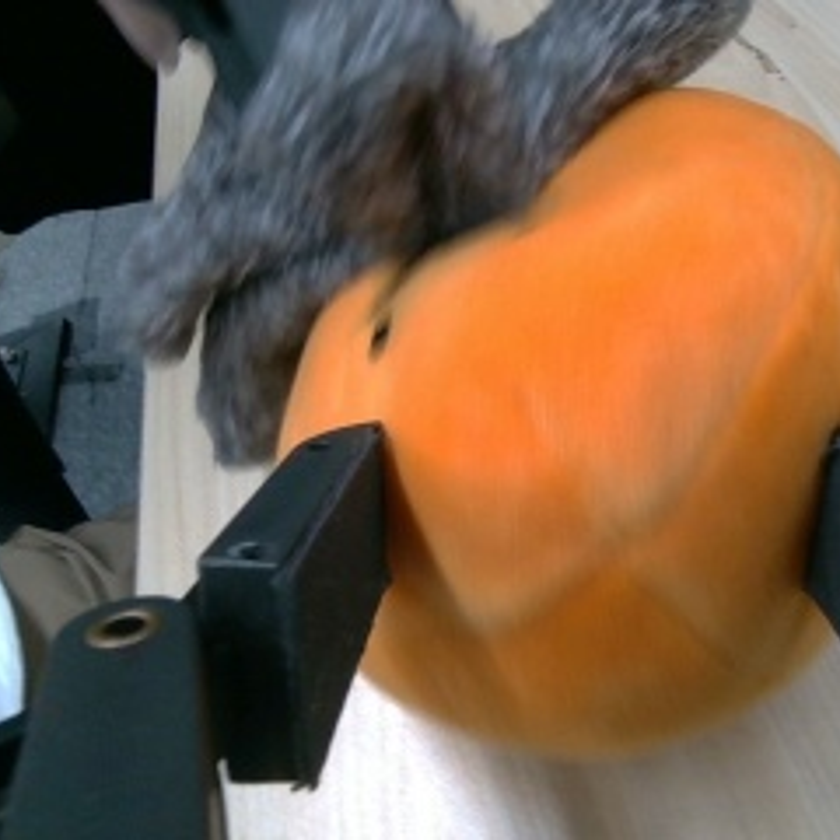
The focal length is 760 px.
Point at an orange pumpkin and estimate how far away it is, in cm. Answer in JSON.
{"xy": [610, 369], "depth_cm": 8.4}
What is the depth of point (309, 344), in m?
0.13
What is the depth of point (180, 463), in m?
0.23
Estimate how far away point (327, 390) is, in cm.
9.8
